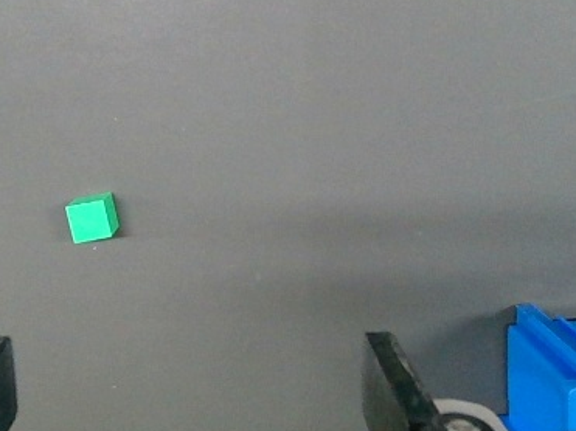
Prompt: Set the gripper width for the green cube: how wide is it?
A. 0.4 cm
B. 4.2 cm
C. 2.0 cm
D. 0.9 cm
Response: B

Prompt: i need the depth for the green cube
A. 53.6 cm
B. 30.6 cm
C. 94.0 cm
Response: A

